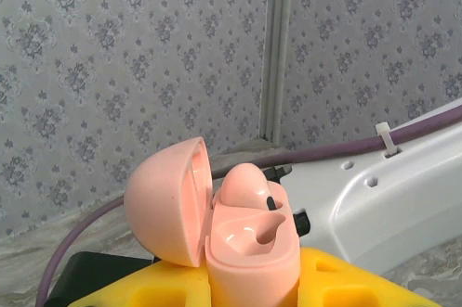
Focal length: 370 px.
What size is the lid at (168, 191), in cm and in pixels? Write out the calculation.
Physical size ≈ 2.7 cm
Edge pixels: (168, 147), (168, 262)
Apparent size = 262 - 147 = 115 px
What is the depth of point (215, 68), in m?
0.815
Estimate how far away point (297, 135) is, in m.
0.967
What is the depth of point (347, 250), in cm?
17.0
